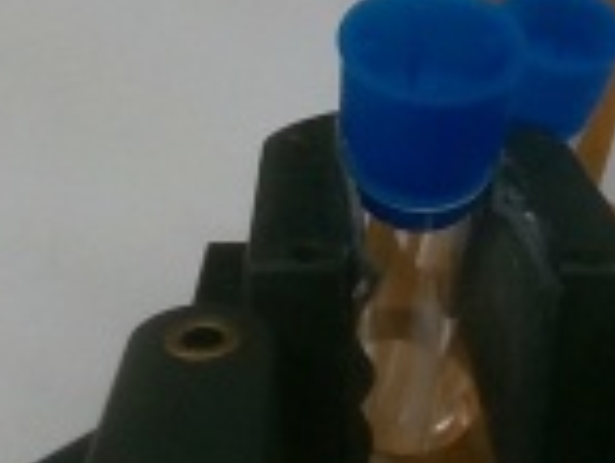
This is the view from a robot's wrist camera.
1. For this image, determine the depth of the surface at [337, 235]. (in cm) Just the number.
7.8
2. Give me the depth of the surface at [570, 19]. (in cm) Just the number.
11.2
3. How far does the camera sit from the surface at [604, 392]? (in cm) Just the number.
7.6
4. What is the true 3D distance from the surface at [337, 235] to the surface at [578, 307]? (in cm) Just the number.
2.0
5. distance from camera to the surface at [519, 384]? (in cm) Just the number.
8.0
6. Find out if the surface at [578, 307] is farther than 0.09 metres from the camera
No.
